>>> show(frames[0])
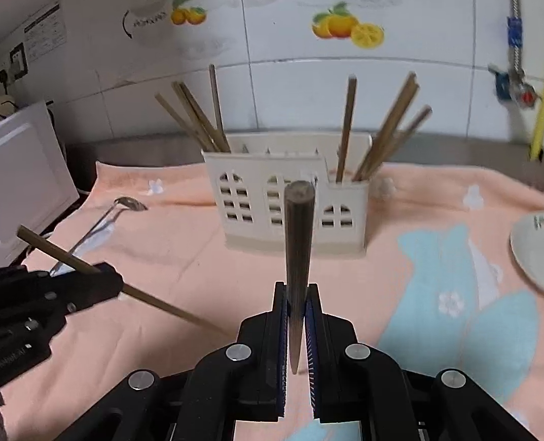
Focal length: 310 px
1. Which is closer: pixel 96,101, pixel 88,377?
pixel 88,377
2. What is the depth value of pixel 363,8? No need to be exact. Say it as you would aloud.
thirteen inches
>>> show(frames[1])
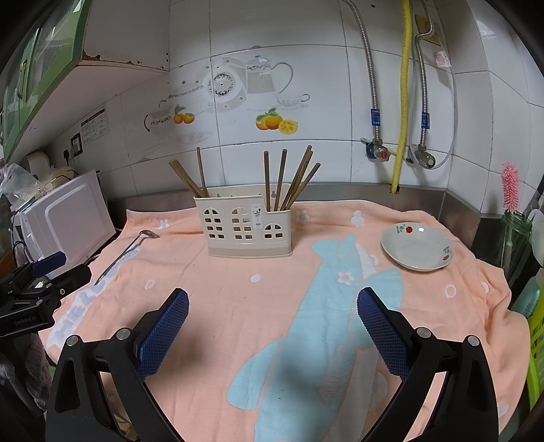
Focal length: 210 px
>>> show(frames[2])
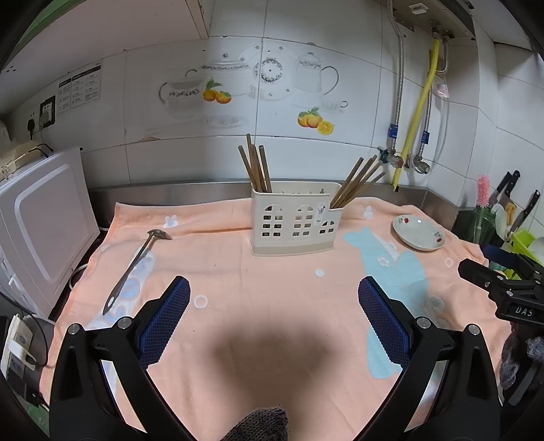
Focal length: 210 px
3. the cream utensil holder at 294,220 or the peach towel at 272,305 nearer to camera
the peach towel
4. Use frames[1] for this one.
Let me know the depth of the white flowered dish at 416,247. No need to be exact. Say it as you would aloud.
sixteen inches
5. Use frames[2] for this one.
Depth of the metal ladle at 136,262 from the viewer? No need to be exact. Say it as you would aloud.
fourteen inches
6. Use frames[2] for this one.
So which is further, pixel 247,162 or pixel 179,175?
pixel 179,175
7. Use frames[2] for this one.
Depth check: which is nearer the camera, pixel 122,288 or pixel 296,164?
pixel 122,288
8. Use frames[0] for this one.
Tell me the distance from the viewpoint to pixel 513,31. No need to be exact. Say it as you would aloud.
ten inches
